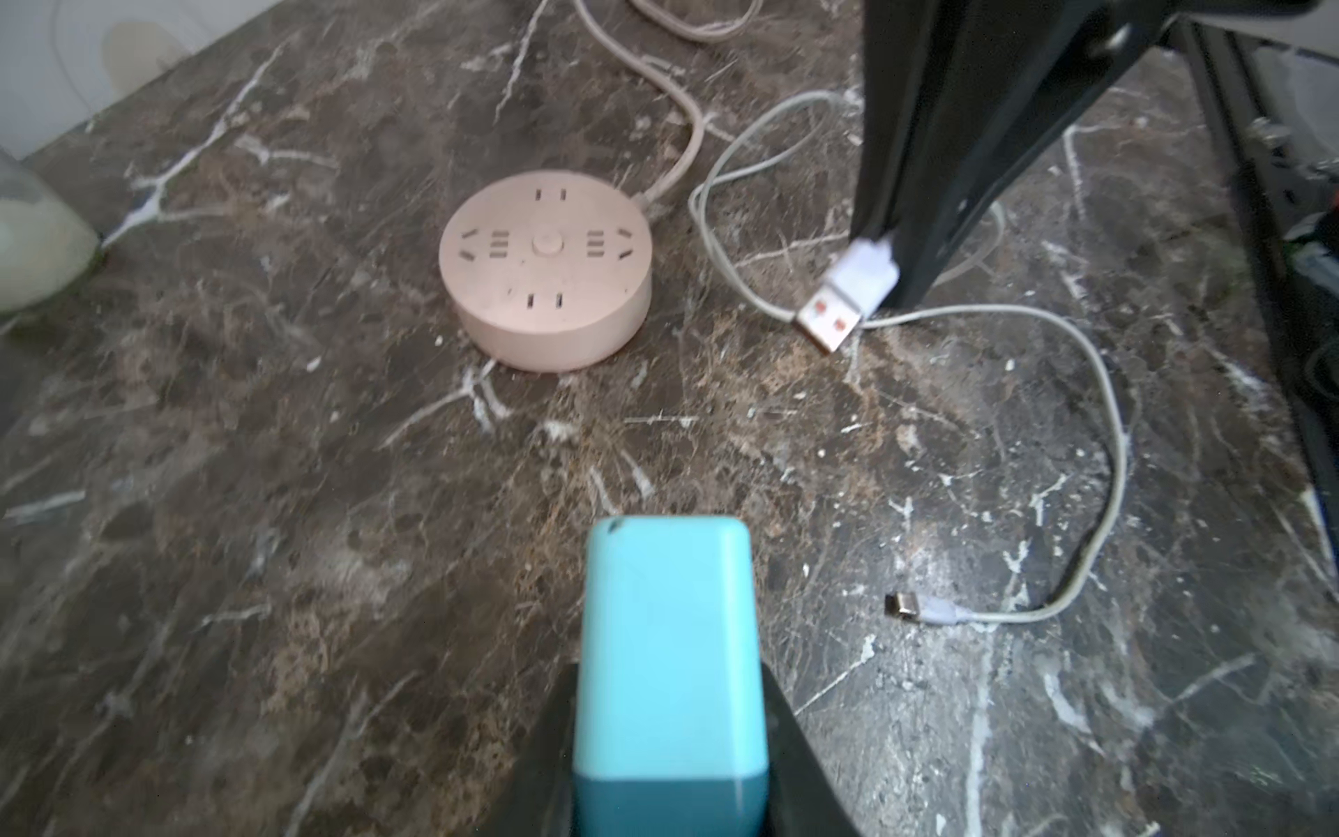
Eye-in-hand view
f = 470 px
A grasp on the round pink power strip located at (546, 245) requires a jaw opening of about 9.5 cm.
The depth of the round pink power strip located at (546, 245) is 22.3 cm.
